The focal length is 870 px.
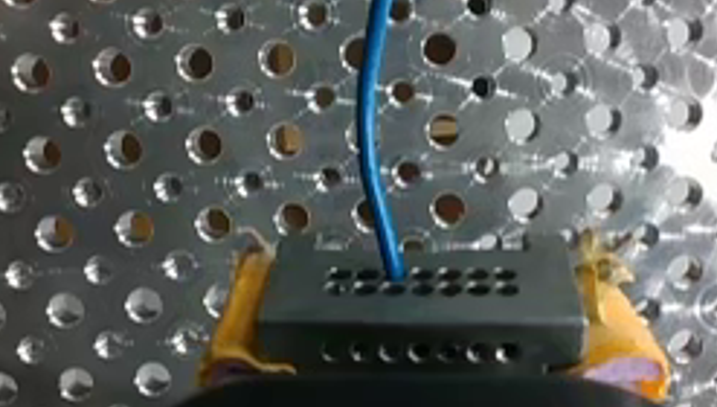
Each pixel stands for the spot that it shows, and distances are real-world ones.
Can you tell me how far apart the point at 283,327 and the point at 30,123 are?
0.14m

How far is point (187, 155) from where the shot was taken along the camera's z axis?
22.5cm

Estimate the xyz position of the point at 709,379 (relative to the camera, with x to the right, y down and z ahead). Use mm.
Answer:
(93, 46, 224)

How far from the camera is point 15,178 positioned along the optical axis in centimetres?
22.9

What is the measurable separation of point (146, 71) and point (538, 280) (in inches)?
5.48

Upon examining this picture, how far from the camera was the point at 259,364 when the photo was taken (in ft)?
0.36

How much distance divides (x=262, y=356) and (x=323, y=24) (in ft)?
0.40

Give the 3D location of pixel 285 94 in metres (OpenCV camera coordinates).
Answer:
(-0.018, -0.027, 0.222)

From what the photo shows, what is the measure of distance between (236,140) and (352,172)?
0.03 m

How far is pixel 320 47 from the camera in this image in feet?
0.72

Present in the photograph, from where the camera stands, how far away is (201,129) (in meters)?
0.23

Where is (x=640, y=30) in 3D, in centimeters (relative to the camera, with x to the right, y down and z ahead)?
(6.9, -4.2, 21.3)

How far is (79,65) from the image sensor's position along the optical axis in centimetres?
22.5

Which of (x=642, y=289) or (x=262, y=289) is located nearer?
(x=262, y=289)

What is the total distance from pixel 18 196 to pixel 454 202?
0.362 feet

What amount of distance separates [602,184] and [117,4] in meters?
0.13

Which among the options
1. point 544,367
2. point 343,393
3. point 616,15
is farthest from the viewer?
point 616,15

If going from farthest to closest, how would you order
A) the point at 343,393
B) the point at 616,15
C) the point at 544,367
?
the point at 616,15 → the point at 544,367 → the point at 343,393

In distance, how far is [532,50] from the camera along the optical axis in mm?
215

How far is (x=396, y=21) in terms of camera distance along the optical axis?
8.55 inches

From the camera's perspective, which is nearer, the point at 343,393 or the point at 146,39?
the point at 343,393

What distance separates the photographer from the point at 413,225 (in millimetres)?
224

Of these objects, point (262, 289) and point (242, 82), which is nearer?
point (262, 289)
